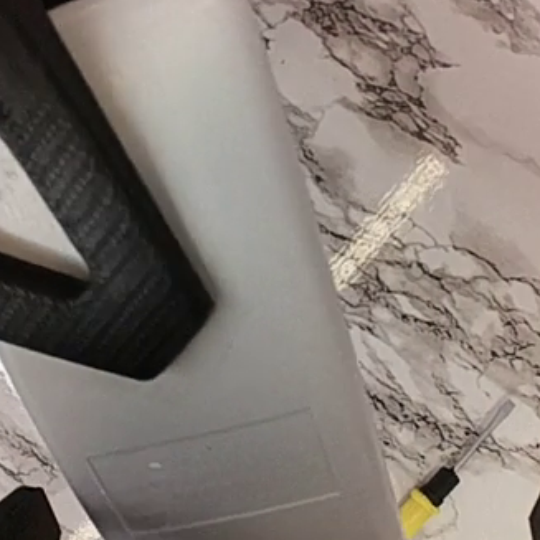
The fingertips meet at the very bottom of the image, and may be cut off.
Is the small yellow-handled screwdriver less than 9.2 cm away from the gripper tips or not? nope
